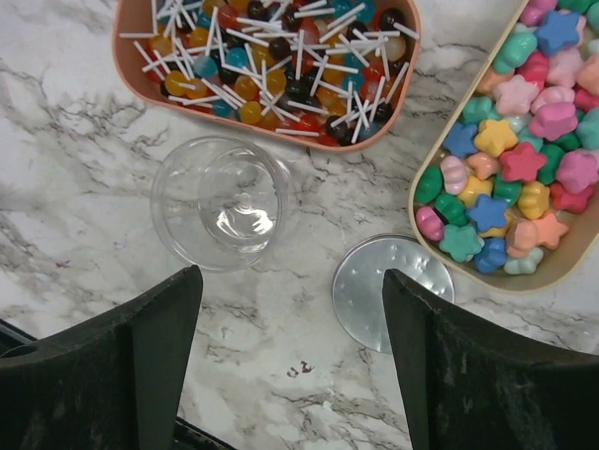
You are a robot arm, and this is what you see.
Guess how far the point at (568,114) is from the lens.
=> Approximately 207mm.
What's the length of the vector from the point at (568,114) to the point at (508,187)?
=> Approximately 49mm.
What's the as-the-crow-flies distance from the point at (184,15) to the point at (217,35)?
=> Approximately 27mm.
